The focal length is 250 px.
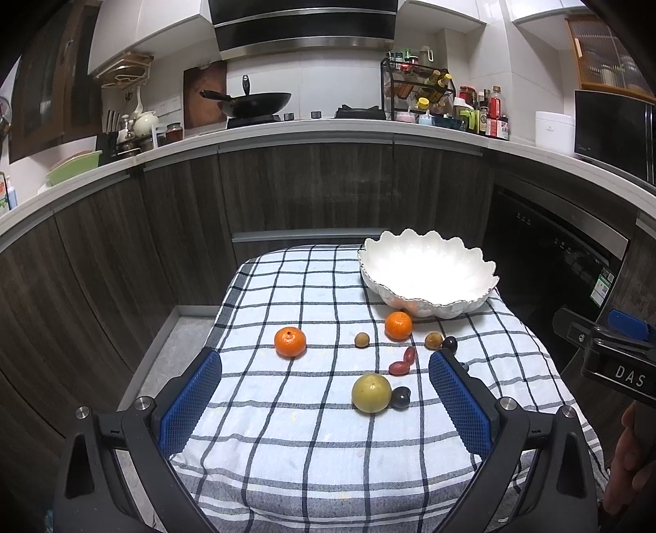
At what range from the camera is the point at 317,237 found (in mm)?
906

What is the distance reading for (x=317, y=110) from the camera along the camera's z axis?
110.9cm

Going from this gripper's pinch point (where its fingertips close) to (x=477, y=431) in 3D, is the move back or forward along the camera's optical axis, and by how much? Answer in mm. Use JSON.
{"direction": "back", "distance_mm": 71}

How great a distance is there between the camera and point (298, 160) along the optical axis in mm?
756

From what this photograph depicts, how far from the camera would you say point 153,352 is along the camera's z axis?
2.881 feet

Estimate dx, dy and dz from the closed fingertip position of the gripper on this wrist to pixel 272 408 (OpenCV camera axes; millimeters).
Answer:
(-65, 126, 152)

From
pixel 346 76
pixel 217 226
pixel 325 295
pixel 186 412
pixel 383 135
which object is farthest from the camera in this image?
pixel 346 76

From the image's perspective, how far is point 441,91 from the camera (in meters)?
0.880

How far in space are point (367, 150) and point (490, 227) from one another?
543 millimetres

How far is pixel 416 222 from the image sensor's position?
0.875 m

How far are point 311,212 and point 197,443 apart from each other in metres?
0.773

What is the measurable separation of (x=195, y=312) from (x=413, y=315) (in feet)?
3.461

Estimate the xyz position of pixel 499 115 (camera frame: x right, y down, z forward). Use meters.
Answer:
(0.690, -0.651, 0.650)

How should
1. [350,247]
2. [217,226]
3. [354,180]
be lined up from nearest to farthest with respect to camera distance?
[350,247] → [354,180] → [217,226]

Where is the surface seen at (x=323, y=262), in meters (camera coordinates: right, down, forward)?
(-0.004, -0.042, 0.591)

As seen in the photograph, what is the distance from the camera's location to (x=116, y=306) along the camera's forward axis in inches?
26.10

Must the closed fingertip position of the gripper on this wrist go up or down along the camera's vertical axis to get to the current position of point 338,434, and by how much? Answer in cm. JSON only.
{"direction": "down", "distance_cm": 14.2}

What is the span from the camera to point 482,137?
0.655 metres

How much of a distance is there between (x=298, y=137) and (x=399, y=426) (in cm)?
79.8

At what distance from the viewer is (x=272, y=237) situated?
905 mm

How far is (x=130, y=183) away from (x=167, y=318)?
2.064ft

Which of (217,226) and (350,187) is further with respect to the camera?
(217,226)

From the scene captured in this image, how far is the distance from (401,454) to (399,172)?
802 millimetres

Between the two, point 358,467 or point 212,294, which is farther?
point 212,294

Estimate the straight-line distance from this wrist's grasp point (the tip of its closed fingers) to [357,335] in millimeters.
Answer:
251

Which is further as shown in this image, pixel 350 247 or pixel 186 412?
pixel 350 247

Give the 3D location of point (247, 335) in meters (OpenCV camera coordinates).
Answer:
(-0.127, 0.091, 0.393)
